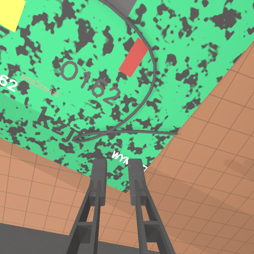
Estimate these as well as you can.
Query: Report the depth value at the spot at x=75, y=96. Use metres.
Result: 0.218 m.
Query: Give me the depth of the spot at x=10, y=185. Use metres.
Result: 0.267 m.
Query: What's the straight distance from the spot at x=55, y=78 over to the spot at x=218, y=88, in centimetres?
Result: 16.9 cm.
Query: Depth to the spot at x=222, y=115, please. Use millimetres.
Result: 242 mm.
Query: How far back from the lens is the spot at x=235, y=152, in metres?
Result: 0.267 m.
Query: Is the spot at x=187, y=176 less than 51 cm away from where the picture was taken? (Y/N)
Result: Y.
